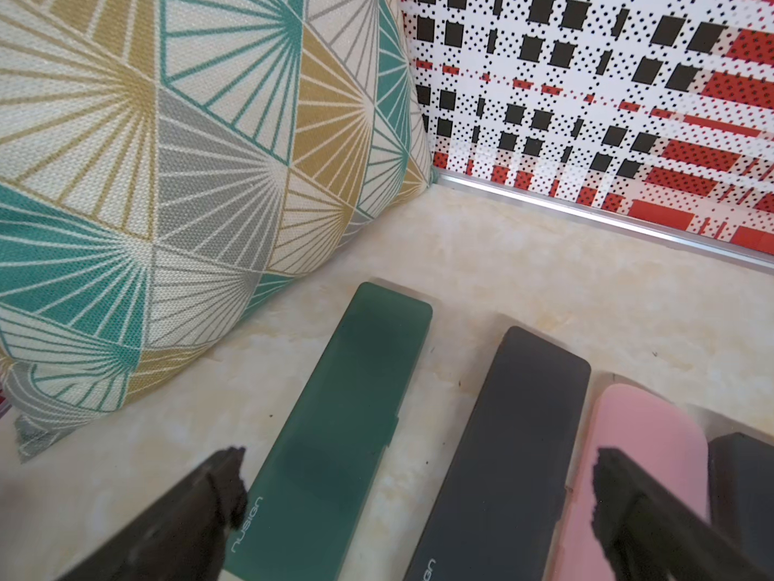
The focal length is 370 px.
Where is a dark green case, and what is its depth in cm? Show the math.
Position in the image: (338, 436)
Edge pixels: (284, 423), (380, 460)
Apparent size = √((380 − 284)² + (460 − 423)²) = 103 px
Actual size ≈ 6.9 cm
Depth = focal length × actual size / apparent size = 370 × 6.9 / 103 = 24.8 cm
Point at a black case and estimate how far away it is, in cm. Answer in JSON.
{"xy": [508, 462], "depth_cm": 24.0}
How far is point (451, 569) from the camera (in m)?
0.207
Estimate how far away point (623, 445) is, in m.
0.256
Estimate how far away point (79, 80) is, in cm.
15.1
